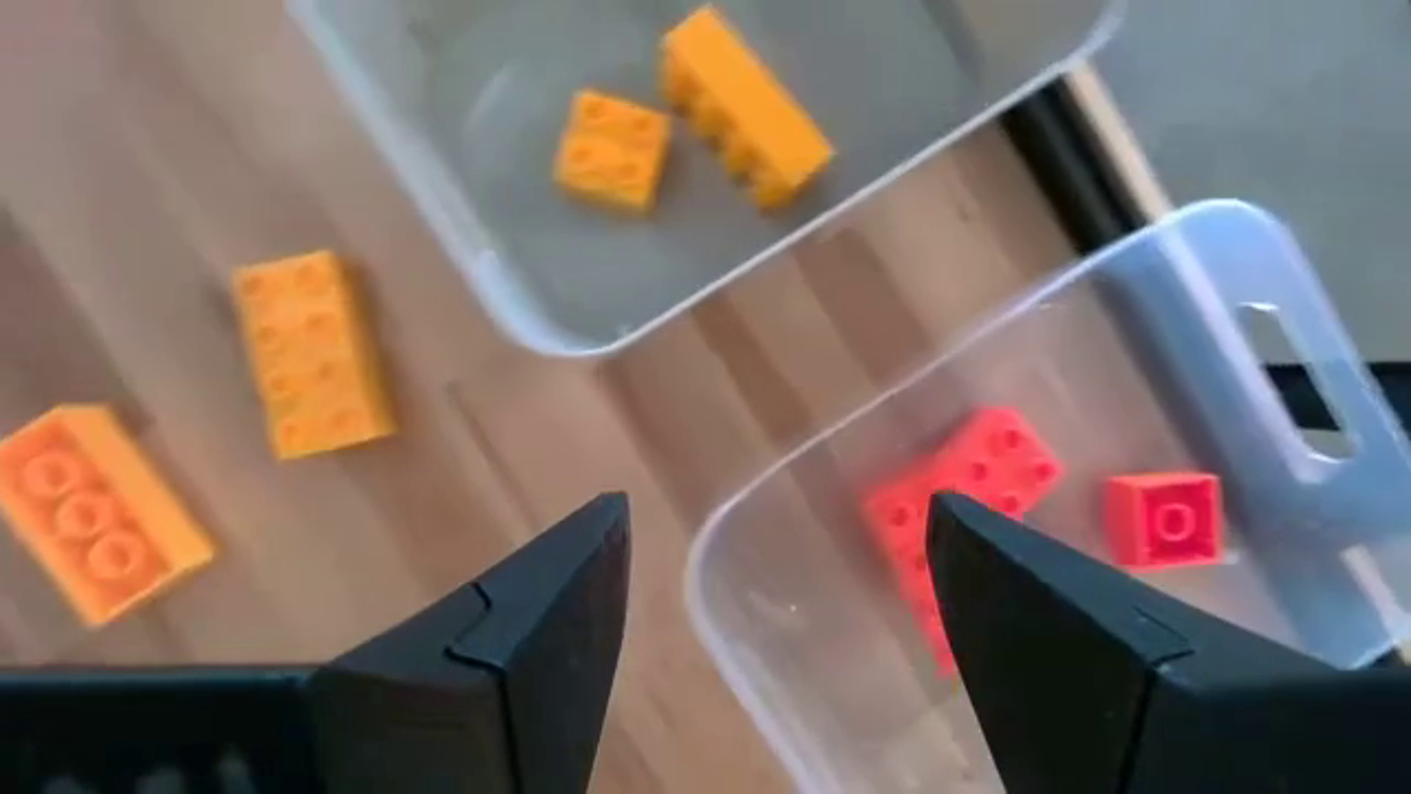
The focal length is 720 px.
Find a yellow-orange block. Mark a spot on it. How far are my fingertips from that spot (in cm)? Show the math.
Where the fingertips would meet: pixel (788, 521), depth ≈ 10.9 cm
Yellow-orange block: pixel (104, 528), depth ≈ 22.6 cm
Forward = object depth - fingertip depth = 22.6 - 10.9 = 11.7 cm
Right of the fingertips ≈ -20.7 cm
Down from the fingertips ≈ 2.3 cm
Distance = sqrt(forward^2 + right^2 + down^2) = sqrt(11.7^2 + (-20.7)^2 + 2.3^2) = 23.9 cm
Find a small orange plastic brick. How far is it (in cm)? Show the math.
Position in the image: (614, 142)
Opposite edges: (598, 202), (627, 102)
Size in the image = sqrt((627 - 598)^2 + (202 - 102)^2) = 104 px
Real size ≈ 3.4 cm
Distance from the camera = focal length * real size / size in the image = 720 * 3.4 / 104 = 23.5 cm
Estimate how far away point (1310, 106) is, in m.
1.198
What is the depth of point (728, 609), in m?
0.267
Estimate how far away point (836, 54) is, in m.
0.264
